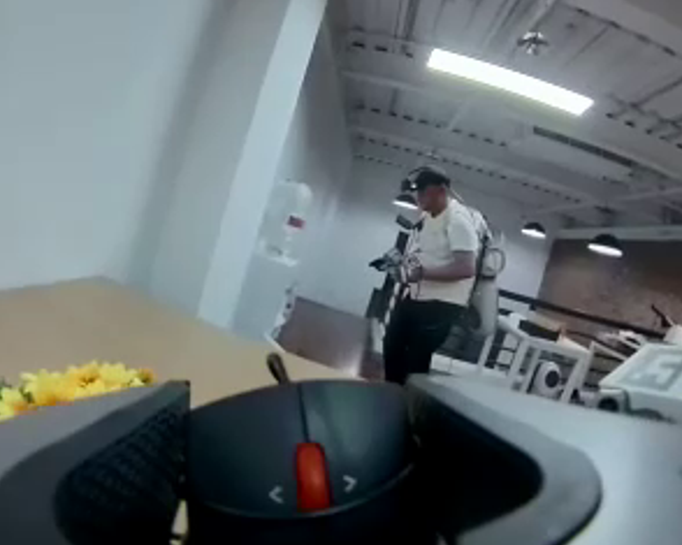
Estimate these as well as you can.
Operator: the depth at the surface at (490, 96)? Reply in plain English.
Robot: The depth is 3.12 m.
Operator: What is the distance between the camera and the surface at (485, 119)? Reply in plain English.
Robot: Maybe 3.75 m.
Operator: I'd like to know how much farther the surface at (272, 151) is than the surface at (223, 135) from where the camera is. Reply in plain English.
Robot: Roughly 0.31 m farther from the camera.
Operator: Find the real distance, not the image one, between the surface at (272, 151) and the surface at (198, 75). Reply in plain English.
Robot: My estimate is 0.51 m.
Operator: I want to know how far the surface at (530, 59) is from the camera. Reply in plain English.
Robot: Roughly 2.52 m from the viewpoint.
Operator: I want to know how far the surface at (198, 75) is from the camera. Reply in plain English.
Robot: It's 1.13 m away.
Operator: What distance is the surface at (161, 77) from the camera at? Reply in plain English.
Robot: The surface at (161, 77) sits about 0.92 m away.
